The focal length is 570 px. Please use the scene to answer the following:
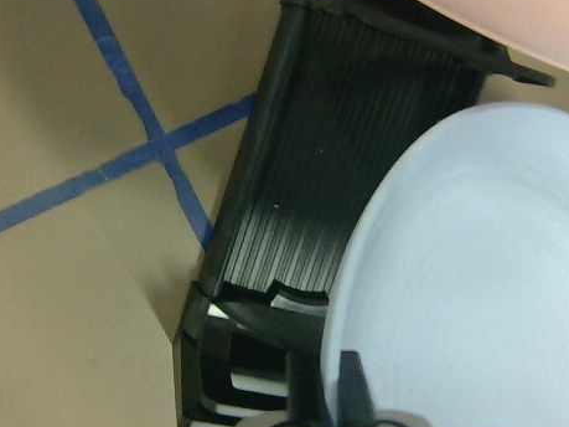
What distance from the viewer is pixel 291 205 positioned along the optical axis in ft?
0.955

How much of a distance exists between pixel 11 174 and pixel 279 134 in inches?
5.14

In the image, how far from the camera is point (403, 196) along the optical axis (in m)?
0.166

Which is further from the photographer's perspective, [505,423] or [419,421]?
[505,423]

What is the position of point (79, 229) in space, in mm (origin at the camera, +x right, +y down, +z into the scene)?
(-103, 8, 289)

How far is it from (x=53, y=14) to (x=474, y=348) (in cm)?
22.7

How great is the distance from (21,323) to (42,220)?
0.056m

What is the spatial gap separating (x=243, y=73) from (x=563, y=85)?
0.615ft

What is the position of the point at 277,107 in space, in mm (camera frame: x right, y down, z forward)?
(-4, -51, 275)

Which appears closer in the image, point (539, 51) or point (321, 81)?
point (539, 51)

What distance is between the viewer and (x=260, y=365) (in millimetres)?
282

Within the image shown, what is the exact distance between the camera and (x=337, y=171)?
0.292 metres

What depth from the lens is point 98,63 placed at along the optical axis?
0.271m

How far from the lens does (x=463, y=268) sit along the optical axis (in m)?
0.182

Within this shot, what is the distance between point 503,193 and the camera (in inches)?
7.24

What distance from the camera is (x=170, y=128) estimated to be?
28.6 cm

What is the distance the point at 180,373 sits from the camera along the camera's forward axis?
0.267 meters

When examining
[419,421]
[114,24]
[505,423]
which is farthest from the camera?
[114,24]

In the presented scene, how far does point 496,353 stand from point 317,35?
16.2 cm

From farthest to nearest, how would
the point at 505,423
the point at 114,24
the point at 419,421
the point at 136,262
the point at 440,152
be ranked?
the point at 136,262 > the point at 114,24 > the point at 505,423 > the point at 440,152 > the point at 419,421

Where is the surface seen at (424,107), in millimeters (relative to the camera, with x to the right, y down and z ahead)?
(71, -54, 292)

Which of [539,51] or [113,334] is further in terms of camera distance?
[113,334]

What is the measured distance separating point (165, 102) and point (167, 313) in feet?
0.367
